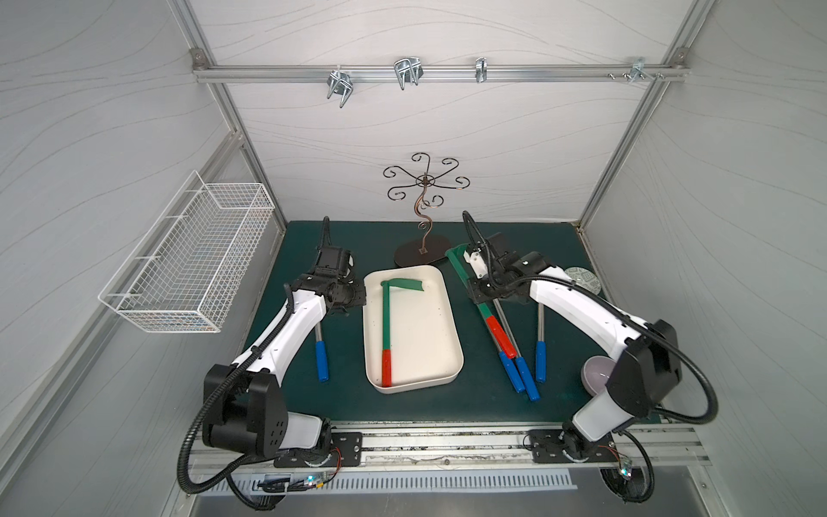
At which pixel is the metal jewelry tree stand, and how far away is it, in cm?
(424, 179), 90.9 cm
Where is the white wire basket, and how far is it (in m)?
(215, 231), 0.777 m
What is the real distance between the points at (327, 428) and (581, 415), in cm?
52.8
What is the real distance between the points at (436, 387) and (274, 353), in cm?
49.3
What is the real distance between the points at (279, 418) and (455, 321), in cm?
53.6
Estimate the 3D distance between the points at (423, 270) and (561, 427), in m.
0.549
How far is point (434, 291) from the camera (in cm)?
103.8
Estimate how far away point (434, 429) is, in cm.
79.0
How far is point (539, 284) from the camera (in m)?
0.566
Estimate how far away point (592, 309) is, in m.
0.514
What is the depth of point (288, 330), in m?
0.505
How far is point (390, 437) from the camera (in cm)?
78.2
